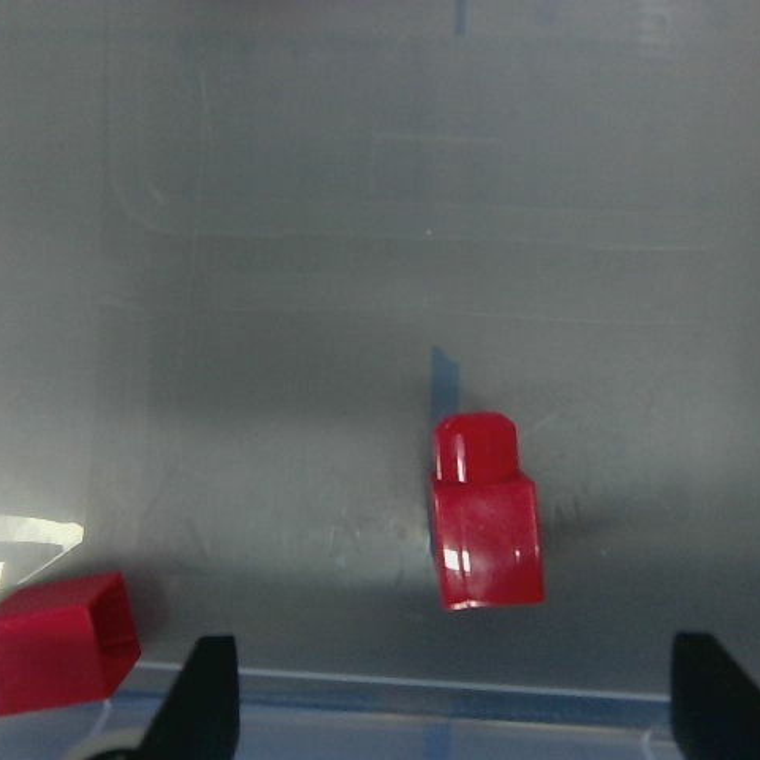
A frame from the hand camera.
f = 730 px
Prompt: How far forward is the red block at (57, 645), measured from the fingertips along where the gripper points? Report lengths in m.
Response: 0.060 m.

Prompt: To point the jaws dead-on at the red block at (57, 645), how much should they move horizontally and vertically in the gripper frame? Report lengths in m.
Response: 0.117 m to the left, then 0.029 m down.

